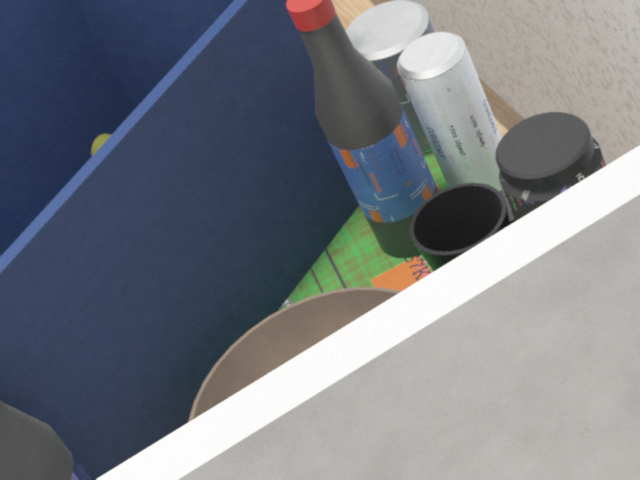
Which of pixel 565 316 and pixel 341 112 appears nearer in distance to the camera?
pixel 565 316

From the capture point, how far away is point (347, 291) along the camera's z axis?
105.1 cm

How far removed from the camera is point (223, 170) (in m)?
1.088

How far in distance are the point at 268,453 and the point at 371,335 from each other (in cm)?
5.1

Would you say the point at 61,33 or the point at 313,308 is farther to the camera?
the point at 61,33

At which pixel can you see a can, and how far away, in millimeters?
(452, 108), 1100 millimeters

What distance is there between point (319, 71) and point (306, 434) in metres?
0.593

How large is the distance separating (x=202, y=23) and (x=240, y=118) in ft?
0.546

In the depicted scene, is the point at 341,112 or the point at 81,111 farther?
the point at 81,111

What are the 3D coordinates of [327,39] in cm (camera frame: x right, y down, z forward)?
(0.5, -13.9, 103.1)

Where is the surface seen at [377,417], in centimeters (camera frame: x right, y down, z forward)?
(1.9, 5.9, 49.8)

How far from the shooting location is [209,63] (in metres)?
1.057

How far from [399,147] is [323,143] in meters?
0.099

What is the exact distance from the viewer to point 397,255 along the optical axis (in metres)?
1.152

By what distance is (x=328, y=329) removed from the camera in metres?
1.066

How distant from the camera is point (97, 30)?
133.5 cm

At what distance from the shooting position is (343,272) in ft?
3.825

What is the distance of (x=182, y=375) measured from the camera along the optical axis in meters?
1.093
